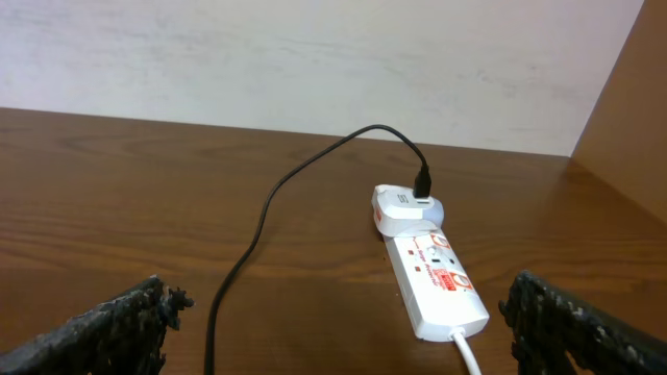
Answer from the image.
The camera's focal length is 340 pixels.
Would nudging the camera leftward bring the socket closer to the middle of the view?
=> no
A curtain is raised over the photo from its bottom edge. Which of the socket or the white plug gets covered first?
=> the socket
If the image were mirrored left to right before planning, on which side, right or left, would the socket appear?
=> left
If you slide a card upward over the picture from the bottom, which of the white plug or the socket disappears later?
=> the white plug
